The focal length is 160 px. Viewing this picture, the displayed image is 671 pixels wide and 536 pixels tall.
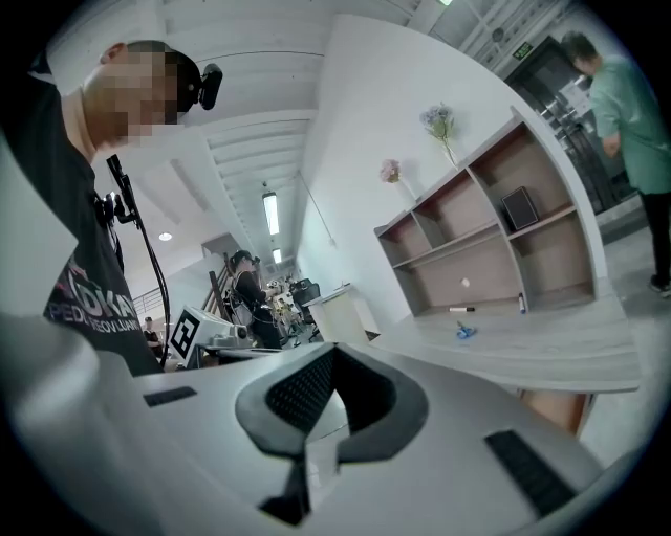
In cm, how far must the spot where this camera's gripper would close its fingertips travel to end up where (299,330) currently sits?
413.2

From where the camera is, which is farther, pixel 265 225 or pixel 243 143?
pixel 265 225

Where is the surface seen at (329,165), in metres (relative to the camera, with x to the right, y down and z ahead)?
(-0.040, -1.006, 1.402)

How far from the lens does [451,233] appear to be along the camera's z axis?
24.77 inches

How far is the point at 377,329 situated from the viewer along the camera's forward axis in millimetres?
1682

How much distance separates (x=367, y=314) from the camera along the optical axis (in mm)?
1792

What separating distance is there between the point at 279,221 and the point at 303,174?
4.817ft

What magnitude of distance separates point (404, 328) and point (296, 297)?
89.74 inches

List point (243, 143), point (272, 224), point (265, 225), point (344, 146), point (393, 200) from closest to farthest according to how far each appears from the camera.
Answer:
point (393, 200), point (344, 146), point (243, 143), point (272, 224), point (265, 225)

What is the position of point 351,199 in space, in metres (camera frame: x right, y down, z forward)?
(0.155, -0.597, 1.308)

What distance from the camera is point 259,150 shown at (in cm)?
154.0

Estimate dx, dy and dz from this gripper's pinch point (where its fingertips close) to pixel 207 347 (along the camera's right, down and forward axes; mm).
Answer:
(-139, 38, 36)

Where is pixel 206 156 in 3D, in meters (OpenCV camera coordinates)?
(-1.273, -1.115, 1.125)

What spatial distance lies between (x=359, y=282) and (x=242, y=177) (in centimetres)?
204.8

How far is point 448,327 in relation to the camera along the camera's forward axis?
0.559 m

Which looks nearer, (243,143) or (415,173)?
(415,173)

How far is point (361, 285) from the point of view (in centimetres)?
169.8

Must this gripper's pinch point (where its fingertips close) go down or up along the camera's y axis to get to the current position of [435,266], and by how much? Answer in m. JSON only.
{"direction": "up", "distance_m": 0.062}

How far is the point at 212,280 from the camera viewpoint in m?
3.946

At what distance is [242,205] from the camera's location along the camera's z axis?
232.9 centimetres

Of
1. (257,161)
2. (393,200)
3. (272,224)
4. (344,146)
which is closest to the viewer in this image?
(393,200)

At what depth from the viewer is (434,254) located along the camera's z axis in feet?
2.376

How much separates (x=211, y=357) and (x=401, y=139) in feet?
3.476

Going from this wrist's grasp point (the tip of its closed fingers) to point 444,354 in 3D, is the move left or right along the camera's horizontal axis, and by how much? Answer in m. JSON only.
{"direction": "right", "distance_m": 0.370}

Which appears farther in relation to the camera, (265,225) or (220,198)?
(265,225)

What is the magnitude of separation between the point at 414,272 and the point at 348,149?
1041mm

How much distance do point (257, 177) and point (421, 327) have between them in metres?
2.505
